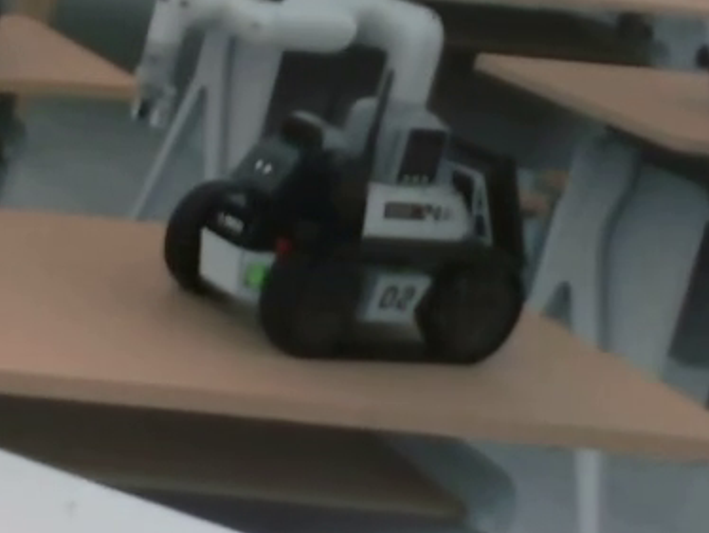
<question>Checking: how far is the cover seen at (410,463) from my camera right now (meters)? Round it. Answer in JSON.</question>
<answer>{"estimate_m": 0.18}</answer>
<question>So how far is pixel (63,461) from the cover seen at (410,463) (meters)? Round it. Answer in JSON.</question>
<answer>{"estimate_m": 0.06}</answer>
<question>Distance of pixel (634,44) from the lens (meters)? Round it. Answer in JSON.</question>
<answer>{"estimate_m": 0.18}</answer>
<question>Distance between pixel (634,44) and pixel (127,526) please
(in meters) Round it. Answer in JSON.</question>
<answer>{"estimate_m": 0.12}</answer>
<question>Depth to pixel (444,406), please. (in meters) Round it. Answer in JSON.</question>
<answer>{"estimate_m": 0.18}</answer>
